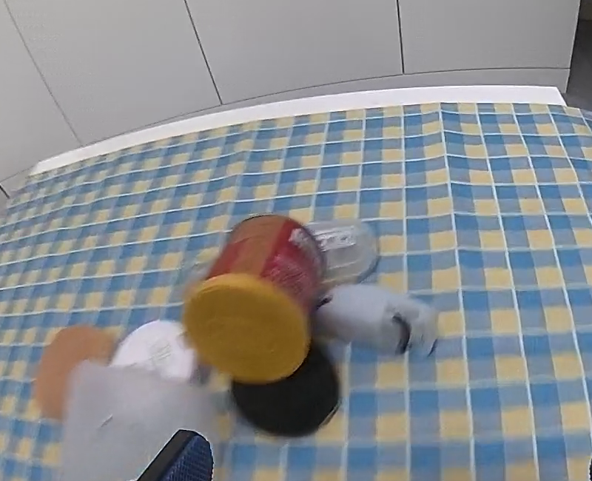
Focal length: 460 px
farthest of the flat black disc at (288,396) and the surface at (211,223): the surface at (211,223)
closest between the surface at (140,436) and the surface at (360,133): the surface at (140,436)
viewer distance to the surface at (284,86): 1.124 meters
the surface at (126,86) depth (from camera): 1.117 meters
